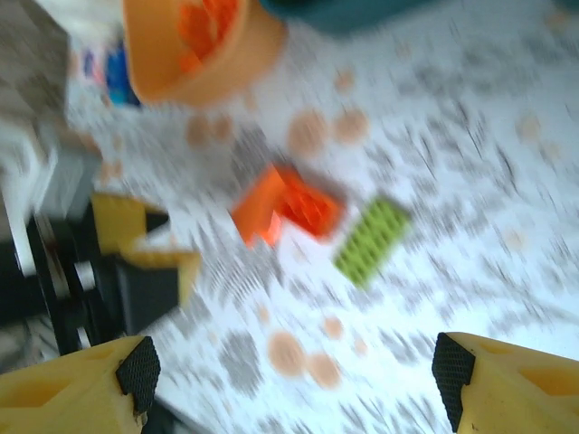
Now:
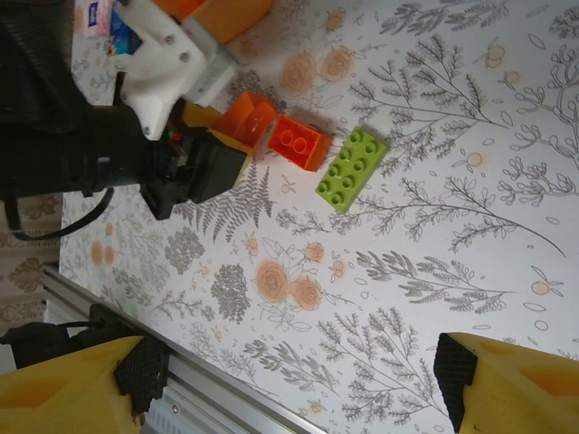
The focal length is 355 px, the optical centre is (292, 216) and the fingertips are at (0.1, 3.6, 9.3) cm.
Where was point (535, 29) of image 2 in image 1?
[572, 103]
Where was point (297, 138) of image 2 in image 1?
[310, 208]
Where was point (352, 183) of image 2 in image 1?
[374, 259]
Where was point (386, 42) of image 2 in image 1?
[404, 105]
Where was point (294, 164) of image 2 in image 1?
[308, 233]
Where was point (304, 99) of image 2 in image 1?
[315, 161]
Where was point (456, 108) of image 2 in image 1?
[487, 182]
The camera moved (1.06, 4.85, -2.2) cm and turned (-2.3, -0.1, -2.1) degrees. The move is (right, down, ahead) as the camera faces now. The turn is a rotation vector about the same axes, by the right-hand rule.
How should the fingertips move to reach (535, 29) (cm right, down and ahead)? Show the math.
Same point in image 1: (572, 103)
Lens distortion: small
With the camera's turn undone = (572, 103) rotated by (2.3, 0.1, 2.1) degrees = (581, 97)
Disparity in y = 97 - 29 = 68 px
Pixels from centre = 97 - 216 = -119 px
Depth = (focal length * move down - pixels from centre * move ahead) / disparity = (355 * 4.85 - (-119) * (-2.2)) / 68 = (1721.75 - 261.8) / 68 = 1459.95 / 68 = 21.5 cm
Right of the camera ≈ 15.0 cm
Down from the camera ≈ -11.5 cm
Offset = (right, down, depth) - fingertips = (15.0, -11.5, 21.5) - (0.1, 3.6, 9.3) = (14.9, -15.1, 12.2) cm
Would the fingertips close on that exact spot? no
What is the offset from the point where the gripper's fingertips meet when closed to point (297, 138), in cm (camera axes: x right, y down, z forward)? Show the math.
Same point in image 1: (310, 208)
Lens distortion: small
With the camera's turn undone = (310, 208) rotated by (2.3, 0.1, 2.1) degrees = (311, 194)
Disparity in y = 194 - 138 = 56 px
Pixels from centre = 194 - 216 = -22 px
Depth = (focal length * move down - pixels from centre * move ahead) / disparity = (355 * 4.85 - (-22) * (-2.2)) / 56 = (1721.75 - 48.4) / 56 = 1673.35 / 56 = 29.9 cm
Right of the camera = (x - centre x) * depth / focal length = (297 - 292) * 29.9 / 355 = 0.4 cm
Down from the camera = (y - centre y) * depth / focal length = (138 - 216) * 29.9 / 355 = -6.6 cm
Offset = (right, down, depth) - fingertips = (0.4, -6.6, 29.9) - (0.1, 3.6, 9.3) = (0.3, -10.2, 20.6) cm
Would the fingertips close on that exact spot? no
